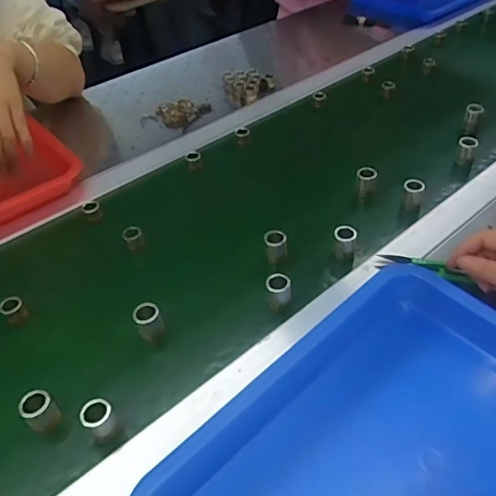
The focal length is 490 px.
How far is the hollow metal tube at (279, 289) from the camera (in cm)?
47.4
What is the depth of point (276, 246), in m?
0.51
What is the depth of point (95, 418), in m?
0.38
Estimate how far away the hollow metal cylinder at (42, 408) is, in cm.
39.6
